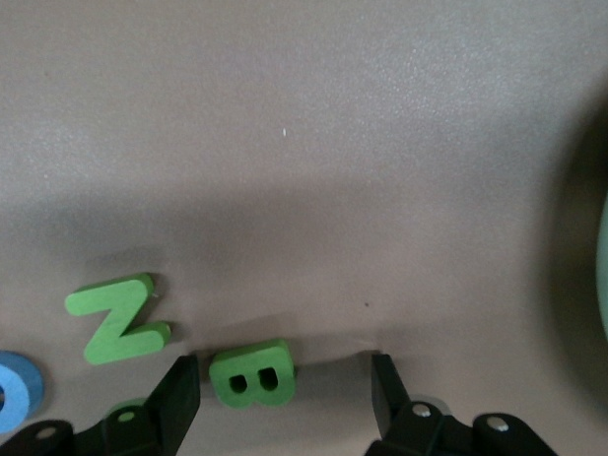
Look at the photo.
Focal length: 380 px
Pixel (266, 423) has a depth from the camera of 157mm.
Checking pixel (250, 446) against pixel (191, 39), the one with less depth is pixel (191, 39).
Pixel (438, 265) is at a depth of 145mm.
A straight line from pixel (562, 357) to pixel (198, 268) would be 149mm long.
From where the picture was taken, pixel (431, 100) is about 135mm away.
